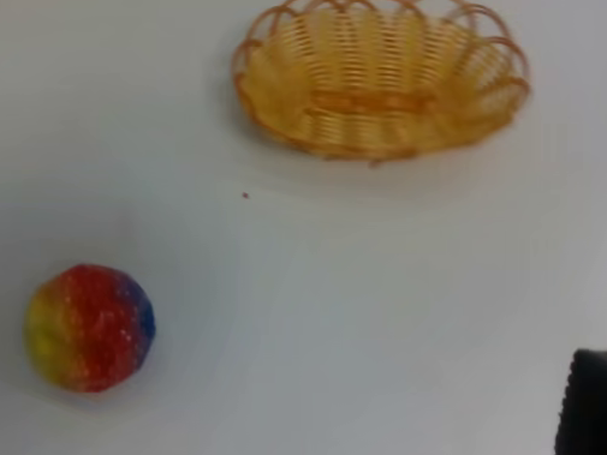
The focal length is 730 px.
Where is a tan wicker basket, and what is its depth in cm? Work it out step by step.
Location: (346, 78)
Edges: (233, 77), (528, 74)
Apparent size = sqrt((528 - 233)^2 + (77 - 74)^2) = 295 px
True size: about 19.1 cm
Distance = focal length * true size / apparent size = 730 * 19.1 / 295 = 47.3 cm
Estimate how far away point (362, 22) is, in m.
0.457
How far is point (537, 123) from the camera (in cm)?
47.3
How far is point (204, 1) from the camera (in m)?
0.507
